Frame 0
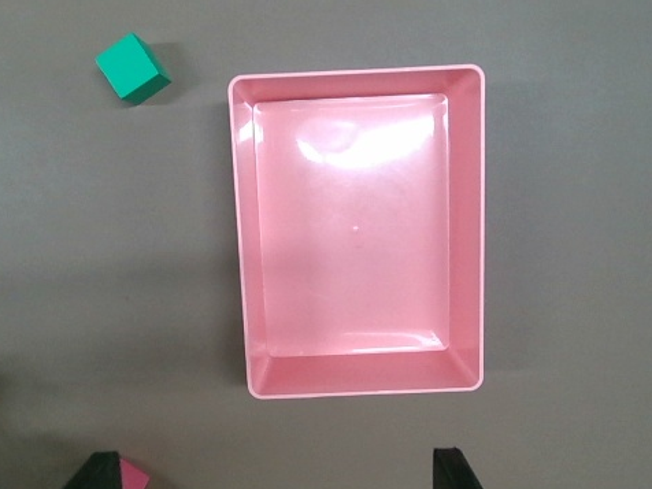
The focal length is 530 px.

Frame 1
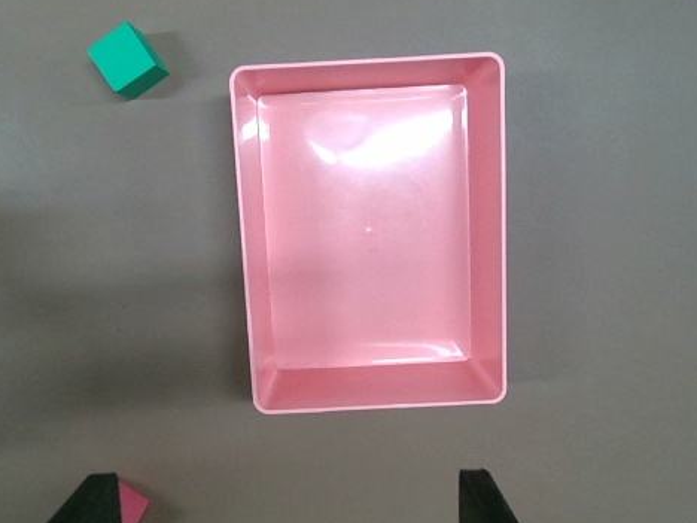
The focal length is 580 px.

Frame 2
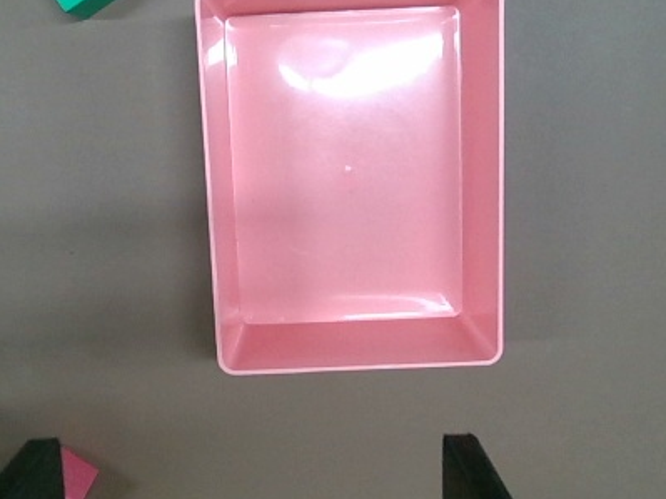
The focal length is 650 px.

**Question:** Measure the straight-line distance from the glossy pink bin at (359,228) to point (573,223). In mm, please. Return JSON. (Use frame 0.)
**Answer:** {"answer_mm": 248}

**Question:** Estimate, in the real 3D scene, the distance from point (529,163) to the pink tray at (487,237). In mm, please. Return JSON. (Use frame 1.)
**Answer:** {"answer_mm": 108}

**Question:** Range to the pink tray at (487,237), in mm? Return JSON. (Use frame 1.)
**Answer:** {"answer_mm": 573}

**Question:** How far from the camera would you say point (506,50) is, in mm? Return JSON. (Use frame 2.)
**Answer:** {"answer_mm": 604}

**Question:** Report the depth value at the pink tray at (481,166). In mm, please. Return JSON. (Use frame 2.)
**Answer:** {"answer_mm": 575}

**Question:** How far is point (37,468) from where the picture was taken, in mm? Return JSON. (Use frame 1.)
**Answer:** {"answer_mm": 659}

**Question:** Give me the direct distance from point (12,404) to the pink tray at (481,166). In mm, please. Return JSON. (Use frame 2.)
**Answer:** {"answer_mm": 527}

